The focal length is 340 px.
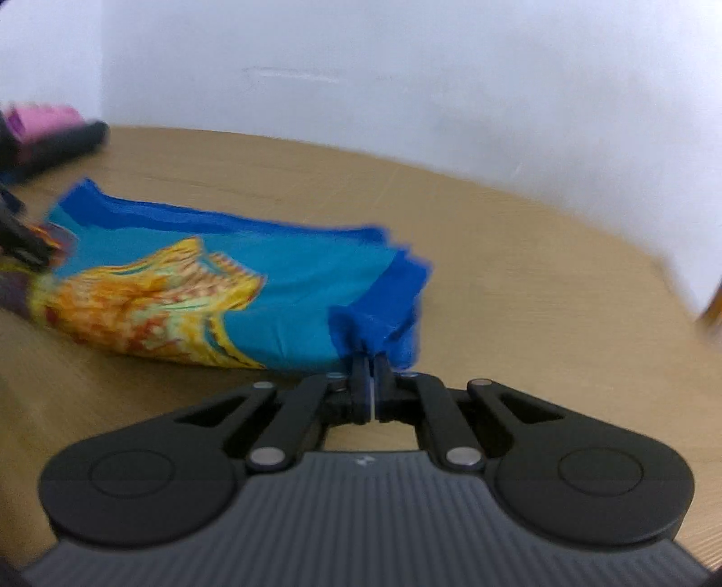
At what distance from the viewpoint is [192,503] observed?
1.77 inches

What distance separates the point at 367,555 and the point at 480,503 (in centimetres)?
2.1

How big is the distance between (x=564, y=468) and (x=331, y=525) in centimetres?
4.5

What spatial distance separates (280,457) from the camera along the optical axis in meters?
0.06

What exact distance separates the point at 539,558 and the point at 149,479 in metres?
0.07

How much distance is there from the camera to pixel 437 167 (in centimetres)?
52.4

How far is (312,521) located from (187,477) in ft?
0.09

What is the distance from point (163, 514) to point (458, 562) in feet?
0.15

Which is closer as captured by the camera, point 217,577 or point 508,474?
point 217,577

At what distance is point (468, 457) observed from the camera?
0.06 metres

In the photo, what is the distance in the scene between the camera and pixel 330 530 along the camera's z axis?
0.04 m

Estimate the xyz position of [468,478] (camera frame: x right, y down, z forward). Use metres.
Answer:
(0.018, 0.030, 0.054)

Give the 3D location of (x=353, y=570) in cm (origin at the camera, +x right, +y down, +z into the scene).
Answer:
(-0.2, 3.5, 3.6)

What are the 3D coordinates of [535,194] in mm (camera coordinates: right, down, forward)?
(292, -207, 509)

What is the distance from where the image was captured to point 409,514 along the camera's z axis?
0.153 ft

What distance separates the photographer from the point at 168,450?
0.189 feet

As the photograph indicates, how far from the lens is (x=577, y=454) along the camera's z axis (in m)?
0.06

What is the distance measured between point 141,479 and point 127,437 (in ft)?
0.05

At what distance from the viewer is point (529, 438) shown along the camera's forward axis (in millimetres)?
64
